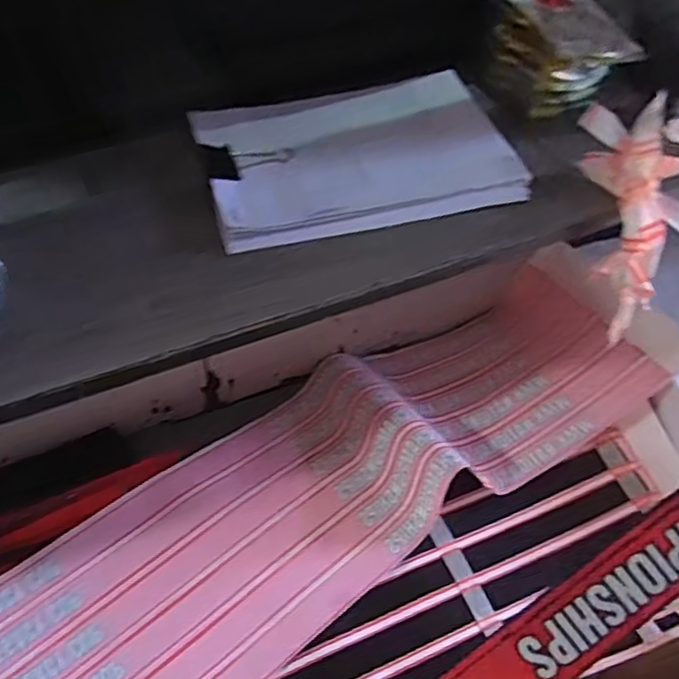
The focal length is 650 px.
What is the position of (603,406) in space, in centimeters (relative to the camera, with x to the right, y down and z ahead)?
(25.4, 6.5, 62.2)

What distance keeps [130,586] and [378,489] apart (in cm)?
23.4

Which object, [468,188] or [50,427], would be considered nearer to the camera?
[468,188]

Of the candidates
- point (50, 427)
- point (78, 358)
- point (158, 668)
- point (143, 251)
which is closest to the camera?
point (78, 358)

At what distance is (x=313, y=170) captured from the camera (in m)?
0.47

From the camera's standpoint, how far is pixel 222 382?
25.63 inches

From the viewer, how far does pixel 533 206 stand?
46.5cm

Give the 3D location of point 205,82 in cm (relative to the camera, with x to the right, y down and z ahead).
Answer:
(-10.2, -19.4, 50.6)

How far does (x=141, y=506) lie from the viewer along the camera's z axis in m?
0.59

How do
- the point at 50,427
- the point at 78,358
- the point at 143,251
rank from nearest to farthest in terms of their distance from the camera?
the point at 78,358 < the point at 143,251 < the point at 50,427

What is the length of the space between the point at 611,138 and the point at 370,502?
0.35 meters

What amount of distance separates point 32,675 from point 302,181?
44.2cm

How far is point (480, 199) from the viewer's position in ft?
1.51

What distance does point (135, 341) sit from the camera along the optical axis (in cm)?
42.0

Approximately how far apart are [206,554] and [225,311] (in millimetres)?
247

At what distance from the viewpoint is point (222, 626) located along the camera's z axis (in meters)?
0.53

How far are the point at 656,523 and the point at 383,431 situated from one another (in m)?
0.38

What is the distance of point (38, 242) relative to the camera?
43.1 cm

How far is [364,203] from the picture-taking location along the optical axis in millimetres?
452

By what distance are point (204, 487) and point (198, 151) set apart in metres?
0.30

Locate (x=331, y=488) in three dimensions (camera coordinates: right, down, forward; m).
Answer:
(-0.008, 0.139, 0.598)

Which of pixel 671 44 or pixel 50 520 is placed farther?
pixel 50 520

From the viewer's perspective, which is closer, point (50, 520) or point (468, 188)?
point (468, 188)
